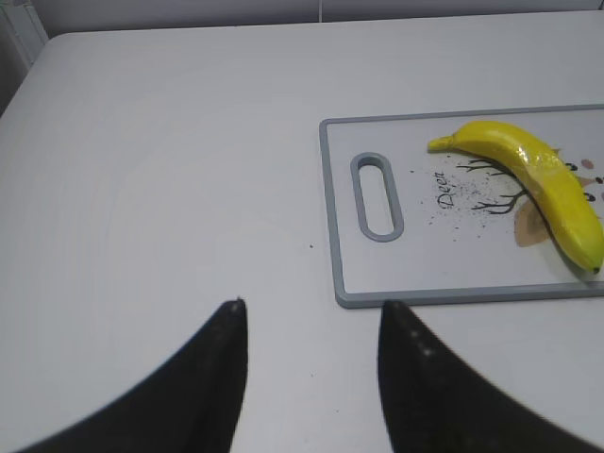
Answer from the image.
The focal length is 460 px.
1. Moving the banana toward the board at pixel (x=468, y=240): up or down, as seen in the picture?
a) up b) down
b)
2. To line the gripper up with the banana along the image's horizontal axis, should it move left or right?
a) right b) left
a)
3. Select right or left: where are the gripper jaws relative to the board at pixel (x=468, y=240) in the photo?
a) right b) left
b)
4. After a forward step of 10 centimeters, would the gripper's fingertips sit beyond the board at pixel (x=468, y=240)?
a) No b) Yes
a)
